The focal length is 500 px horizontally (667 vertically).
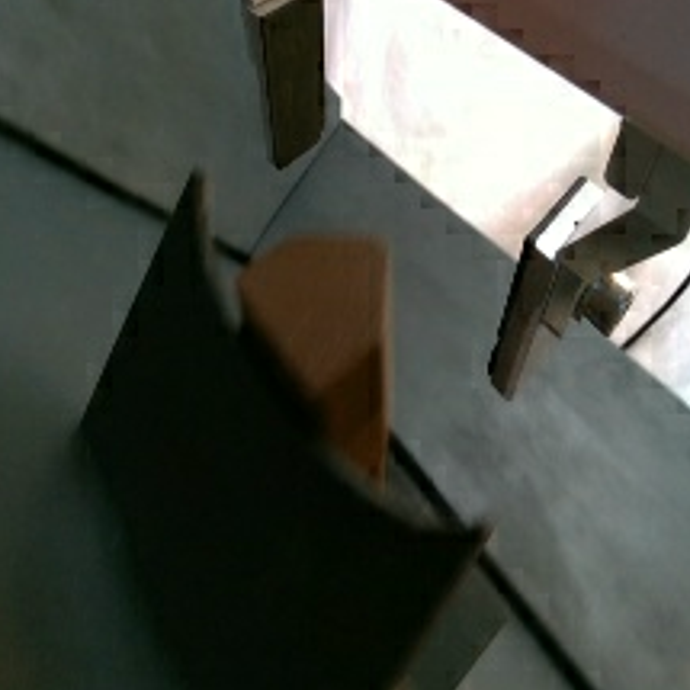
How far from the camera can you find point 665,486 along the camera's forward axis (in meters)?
0.34

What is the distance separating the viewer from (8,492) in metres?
0.13

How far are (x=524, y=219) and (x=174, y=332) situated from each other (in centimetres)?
51.3

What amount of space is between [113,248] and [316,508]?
0.762 ft

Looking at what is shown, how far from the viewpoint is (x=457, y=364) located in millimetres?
395

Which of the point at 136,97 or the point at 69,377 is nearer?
the point at 69,377

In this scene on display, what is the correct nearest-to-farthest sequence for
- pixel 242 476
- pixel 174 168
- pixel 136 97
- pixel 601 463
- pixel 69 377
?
1. pixel 242 476
2. pixel 69 377
3. pixel 601 463
4. pixel 136 97
5. pixel 174 168

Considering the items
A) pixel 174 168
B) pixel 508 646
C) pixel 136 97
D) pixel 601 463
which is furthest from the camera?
pixel 174 168

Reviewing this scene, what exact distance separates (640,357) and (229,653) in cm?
49.0

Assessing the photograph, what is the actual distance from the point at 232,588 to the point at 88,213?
0.25 meters

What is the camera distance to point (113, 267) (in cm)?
27.7

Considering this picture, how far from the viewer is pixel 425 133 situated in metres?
0.68

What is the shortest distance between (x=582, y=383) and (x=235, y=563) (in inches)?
13.28

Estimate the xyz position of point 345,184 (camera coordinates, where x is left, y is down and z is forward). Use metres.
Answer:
(0.000, -0.127, 0.529)

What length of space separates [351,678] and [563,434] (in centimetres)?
29.8

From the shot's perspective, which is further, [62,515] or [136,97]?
[136,97]

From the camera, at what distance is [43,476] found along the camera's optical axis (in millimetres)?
144

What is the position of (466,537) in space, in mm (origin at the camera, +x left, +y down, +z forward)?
(-23, 28, 95)

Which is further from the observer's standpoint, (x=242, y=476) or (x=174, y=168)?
(x=174, y=168)

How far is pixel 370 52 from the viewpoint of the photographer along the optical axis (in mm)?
755

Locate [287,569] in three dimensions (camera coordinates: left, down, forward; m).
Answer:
(0.013, 0.039, 0.117)

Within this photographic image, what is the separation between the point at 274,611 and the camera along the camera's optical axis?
0.12 m

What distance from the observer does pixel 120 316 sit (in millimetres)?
243
